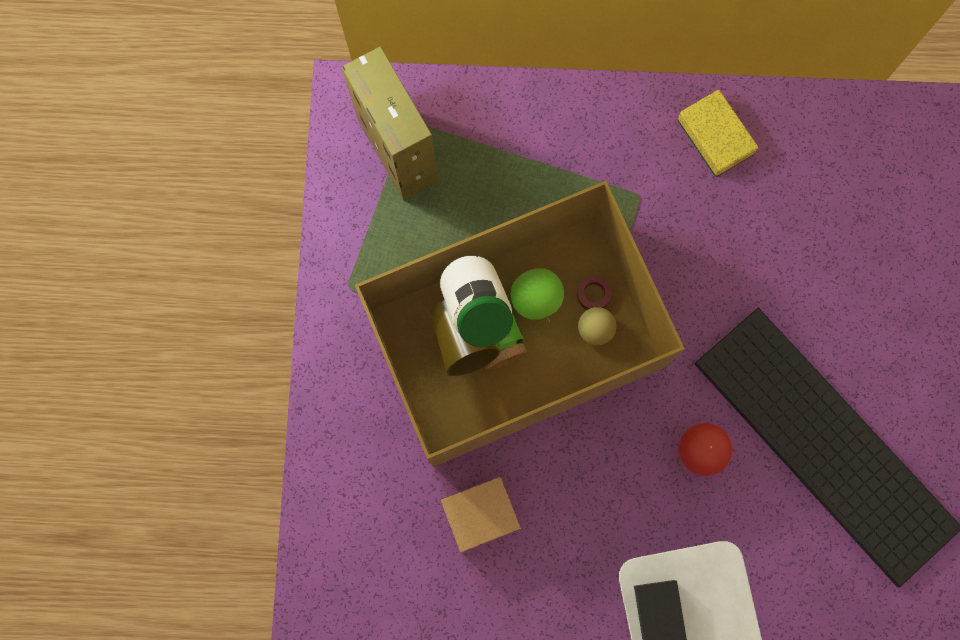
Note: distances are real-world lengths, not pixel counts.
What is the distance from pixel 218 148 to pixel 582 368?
1.389m

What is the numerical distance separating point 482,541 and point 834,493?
1.711 ft

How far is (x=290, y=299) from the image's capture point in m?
2.724

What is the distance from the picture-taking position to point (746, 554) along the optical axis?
1.705m

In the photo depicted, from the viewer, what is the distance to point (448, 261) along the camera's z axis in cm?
168.4

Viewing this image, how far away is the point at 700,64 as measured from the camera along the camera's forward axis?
2.325 m

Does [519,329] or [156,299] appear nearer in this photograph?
[519,329]

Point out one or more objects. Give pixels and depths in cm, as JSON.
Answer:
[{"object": "jar", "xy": [476, 301], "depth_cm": 153.4}, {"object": "box", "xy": [391, 123], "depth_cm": 160.6}]

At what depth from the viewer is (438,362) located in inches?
69.16

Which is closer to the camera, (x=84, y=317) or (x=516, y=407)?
(x=516, y=407)

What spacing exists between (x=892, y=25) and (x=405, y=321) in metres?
1.075

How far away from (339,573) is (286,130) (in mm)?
1398

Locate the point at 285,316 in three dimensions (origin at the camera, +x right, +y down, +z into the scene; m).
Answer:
(-0.453, -0.008, 2.717)

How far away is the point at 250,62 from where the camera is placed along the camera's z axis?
283.6cm

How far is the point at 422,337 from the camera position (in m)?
1.764

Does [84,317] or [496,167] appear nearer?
[496,167]

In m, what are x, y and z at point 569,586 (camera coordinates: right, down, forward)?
(0.130, 0.388, 1.699)

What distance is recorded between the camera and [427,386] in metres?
1.750
